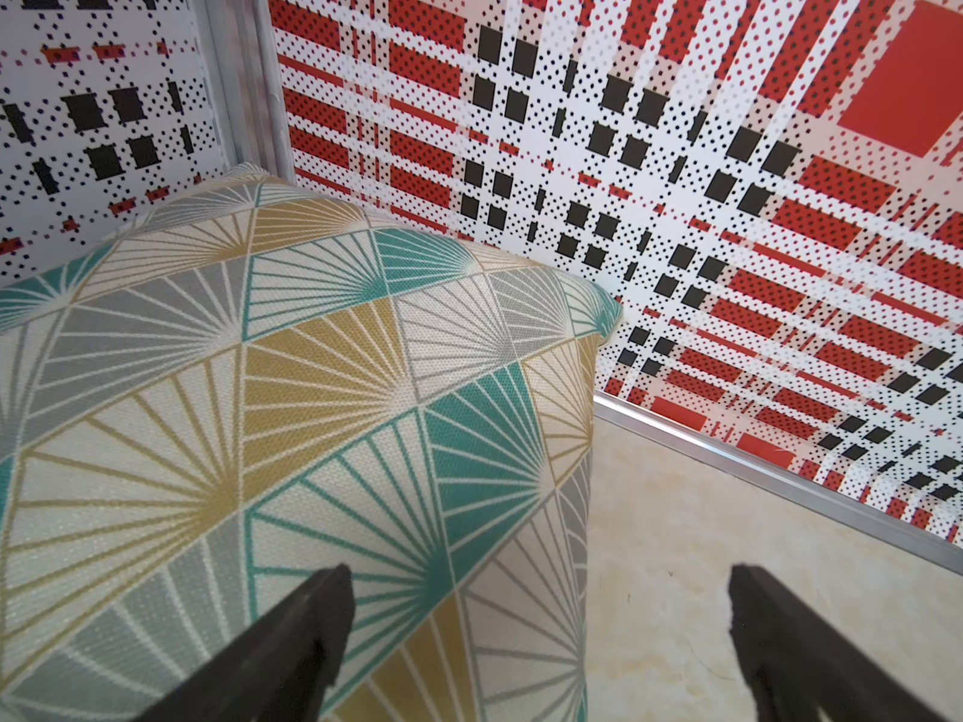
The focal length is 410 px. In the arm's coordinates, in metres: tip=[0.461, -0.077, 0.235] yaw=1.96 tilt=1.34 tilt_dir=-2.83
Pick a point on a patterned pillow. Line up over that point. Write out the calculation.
Patterned pillow: at (291, 388)
Where the gripper would land: (475, 683)
Gap right in the image ≈ -0.096 m
Gap up in the image ≈ 0.087 m
Image right, in the arm's axes = (cos(yaw), sin(yaw)) = (cos(1.96), sin(1.96)) = (-0.379, 0.925)
Image up, in the arm's axes = (-sin(yaw), cos(yaw)) = (-0.925, -0.379)
Move = gap right × image right + gap up × image up = -0.096 × (-0.379, 0.925) + 0.087 × (-0.925, -0.379) = (-0.044, -0.122) m
New position = tip + move = (0.461, -0.077) + (-0.044, -0.122) = (0.417, -0.199) m
Distance to move = √((-0.044)² + (-0.122)²) = 0.130 m
Lined up before the move (within 0.02 m)? 0.130 ≥ 0.02, so no
